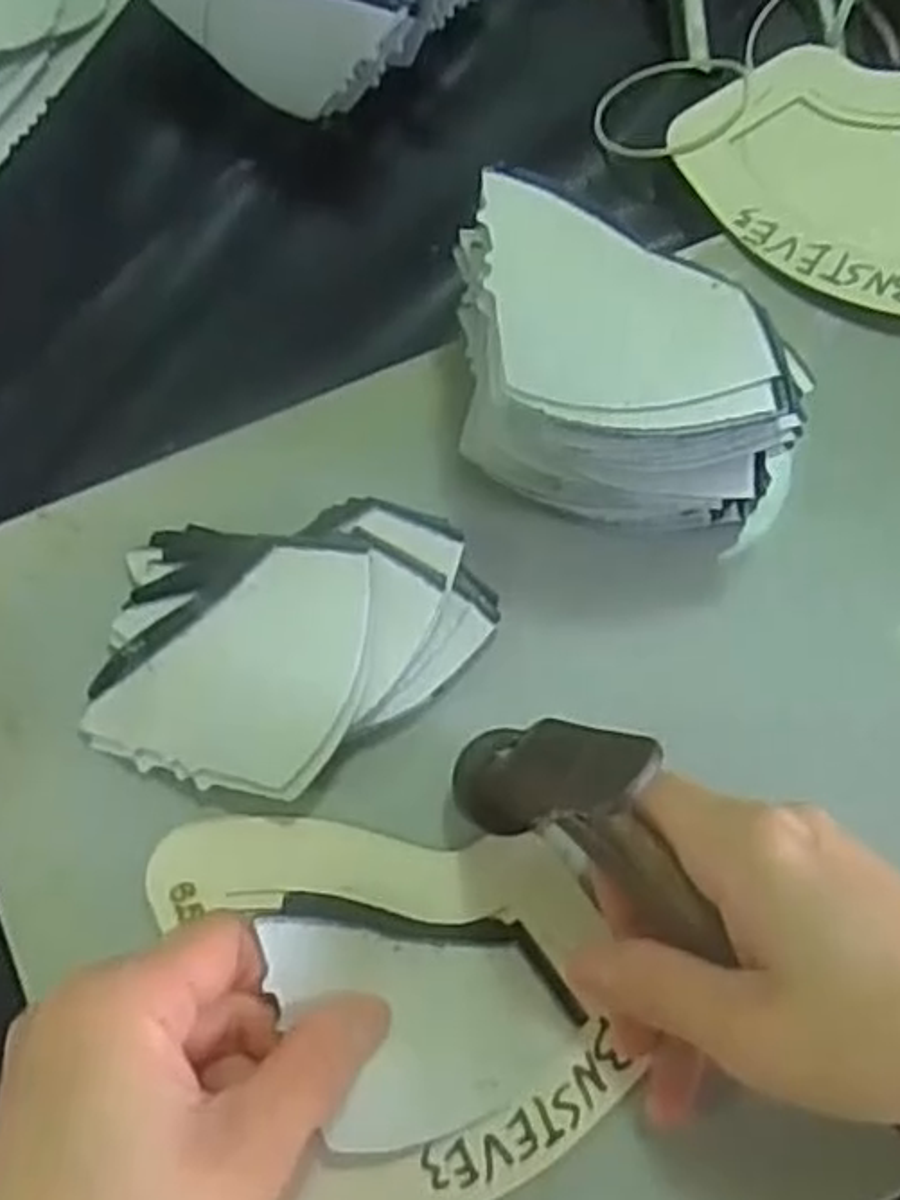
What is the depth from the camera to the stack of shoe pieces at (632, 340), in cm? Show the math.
Edges: (454, 249), (812, 390)
Real size across the line of sight ≈ 11.4 cm
Size in pixels = √((812 - 454)² + (390 - 249)²) = 385 px
Focal length ≈ 1140 px
Distance = focal length × real size / size in pixels = 1140 × 11.4 / 385 = 33.8 cm
